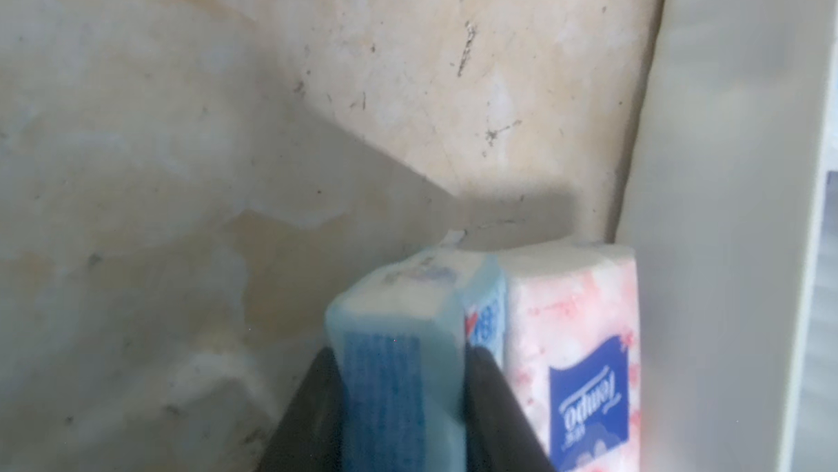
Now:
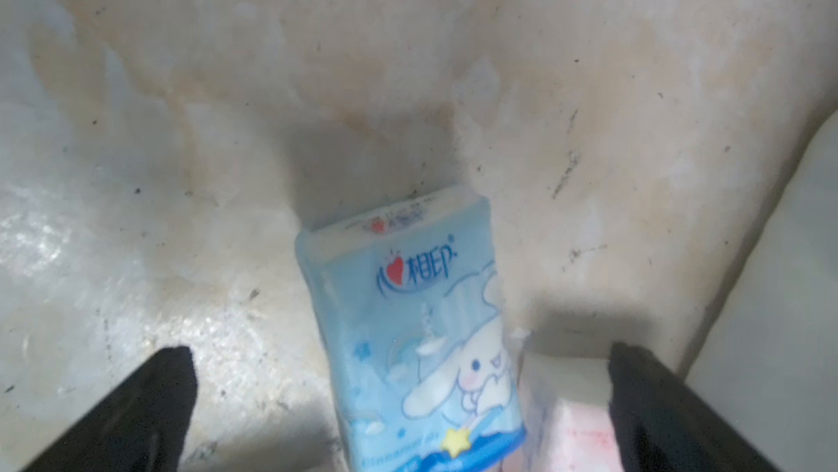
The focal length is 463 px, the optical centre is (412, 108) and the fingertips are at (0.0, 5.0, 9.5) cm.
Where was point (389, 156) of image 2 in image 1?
[258, 41]
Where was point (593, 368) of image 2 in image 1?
[534, 249]
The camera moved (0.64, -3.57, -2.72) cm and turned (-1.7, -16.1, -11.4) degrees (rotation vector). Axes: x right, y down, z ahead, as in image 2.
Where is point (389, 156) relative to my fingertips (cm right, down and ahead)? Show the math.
In image 1: (258, 41)
Lens distortion: small
Corrected for the turn = (258, 41) rotated by (1.7, 16.1, 11.4) degrees = (409, 15)
Parallax in y = 15 − 156 = -141 px
Pixels from centre = 15 − 108 = -93 px
Depth = (focal length × move down − pixels from centre × move ahead) ÷ parallax = (463 × (-3.57) − (-93) × (-2.72)) ÷ (-141) = (-1652.91 − 252.96) ÷ (-141) = -1905.87 ÷ (-141) = 13.5 cm
Right of the camera = (x − centre x) × depth ÷ focal length = (389 − 412) × 13.5 ÷ 463 = -0.7 cm
Down from the camera = (y − centre y) × depth ÷ focal length = (156 − 108) × 13.5 ÷ 463 = 1.4 cm
Offset = (right, down, depth) − fingertips = (-0.7, 1.4, 13.5) − (0.0, 5.0, 9.5) = (-0.7, -3.6, 4.0) cm
Between the fingers? no
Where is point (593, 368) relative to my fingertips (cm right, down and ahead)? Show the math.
In image 1: (534, 249)
Lens distortion: small, but non-square pixels can throw off triangulation
Estimated depth ≈ 15.8 cm
Right of the camera ≈ 6.2 cm
Down from the camera ≈ 8.3 cm
Offset = (right, down, depth) − fingertips = (6.2, 8.3, 15.8) − (0.0, 5.0, 9.5) = (6.2, 3.3, 6.3) cm
Between the fingers? no
